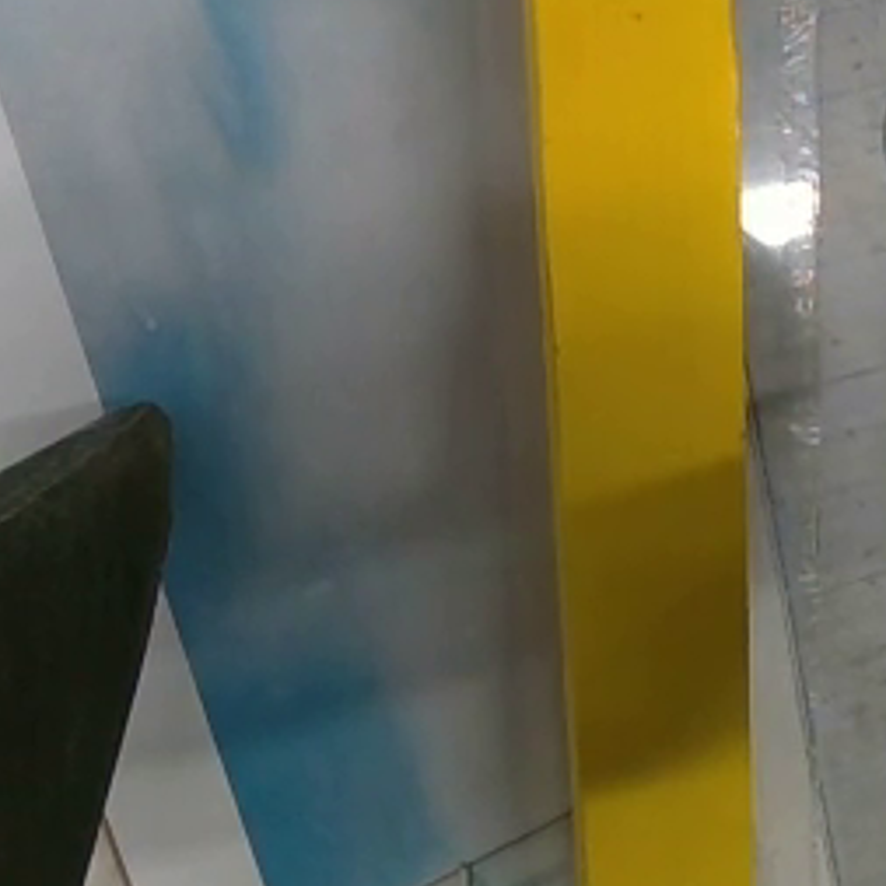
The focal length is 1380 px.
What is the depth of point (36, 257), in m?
0.151
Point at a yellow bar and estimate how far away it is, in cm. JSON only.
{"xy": [621, 292], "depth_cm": 14.3}
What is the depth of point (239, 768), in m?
0.171
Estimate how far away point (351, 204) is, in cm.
15.7
